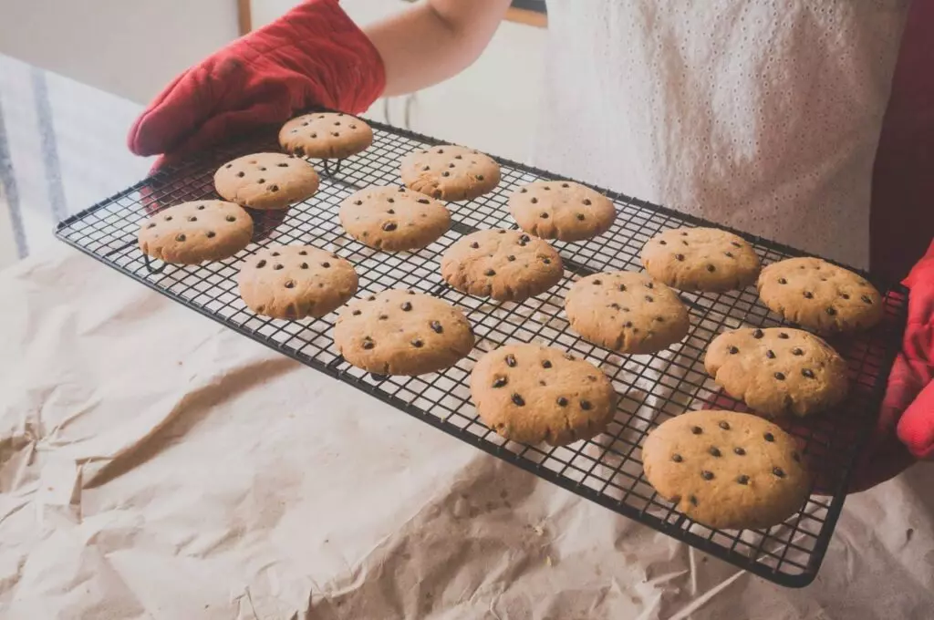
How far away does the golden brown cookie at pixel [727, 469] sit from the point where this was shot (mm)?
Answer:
536 mm
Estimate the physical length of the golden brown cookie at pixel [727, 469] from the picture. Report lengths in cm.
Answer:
7.2 cm
